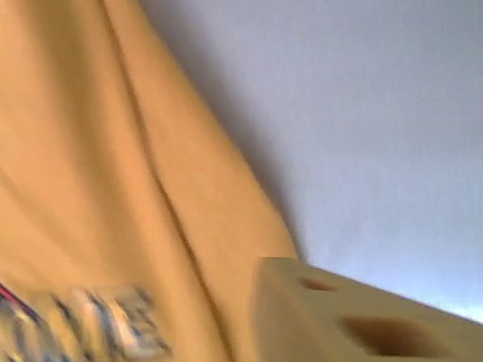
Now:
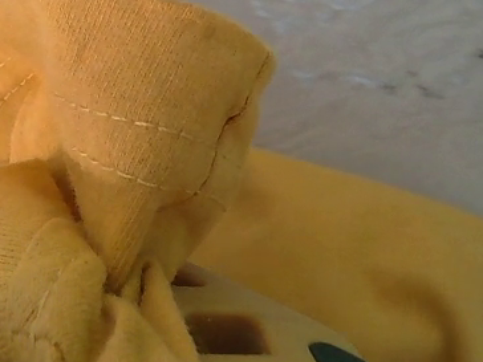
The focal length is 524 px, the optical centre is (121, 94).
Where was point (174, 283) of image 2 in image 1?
on the gripper
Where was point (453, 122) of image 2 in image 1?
out of view
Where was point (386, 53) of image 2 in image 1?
out of view
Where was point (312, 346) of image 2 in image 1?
on the gripper
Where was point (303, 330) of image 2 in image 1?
on the gripper
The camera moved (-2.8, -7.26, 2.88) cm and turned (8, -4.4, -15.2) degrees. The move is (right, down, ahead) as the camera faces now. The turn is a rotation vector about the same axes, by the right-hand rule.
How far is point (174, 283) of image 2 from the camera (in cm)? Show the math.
In image 1: it moves with the camera, so can't triangulate
Estimated depth ≈ 8.1 cm
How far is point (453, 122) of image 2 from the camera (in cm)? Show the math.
In image 1: out of view, so can't triangulate
Estimated depth ≈ 13.4 cm
